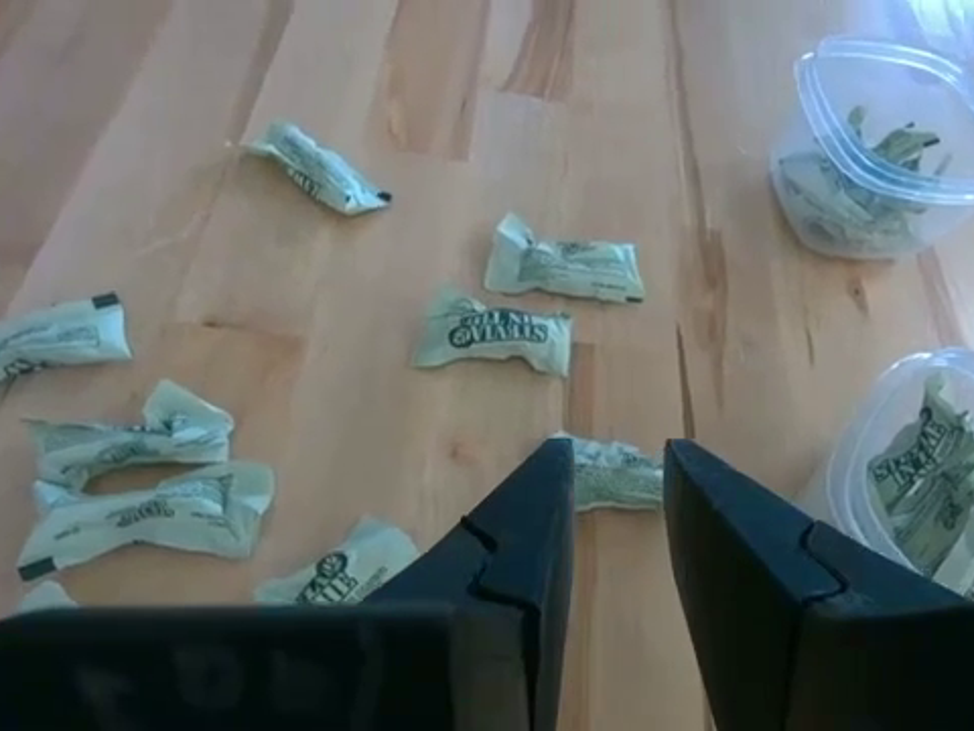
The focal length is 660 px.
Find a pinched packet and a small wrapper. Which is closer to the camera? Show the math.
Pinched packet: pixel (201, 510), depth: about 17.7 cm
Small wrapper: pixel (473, 331), depth: about 22.2 cm
Compare the depths: 17.7 < 22.2
Closer to the camera: pinched packet
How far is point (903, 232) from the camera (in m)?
0.273
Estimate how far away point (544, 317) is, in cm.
22.9
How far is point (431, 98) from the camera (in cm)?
28.6
